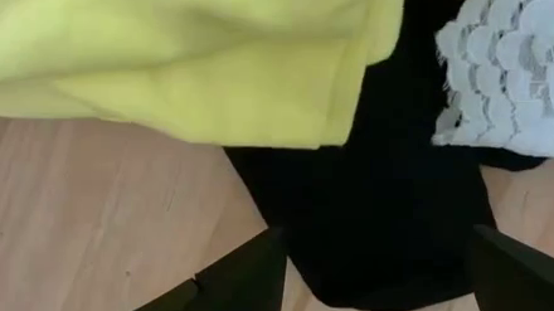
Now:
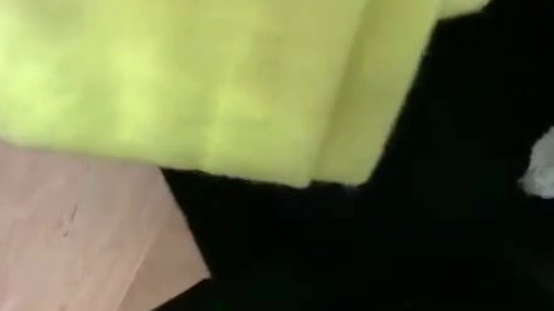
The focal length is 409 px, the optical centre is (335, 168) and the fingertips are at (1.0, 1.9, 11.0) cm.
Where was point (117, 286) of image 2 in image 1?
[201, 234]
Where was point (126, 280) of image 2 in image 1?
[209, 231]
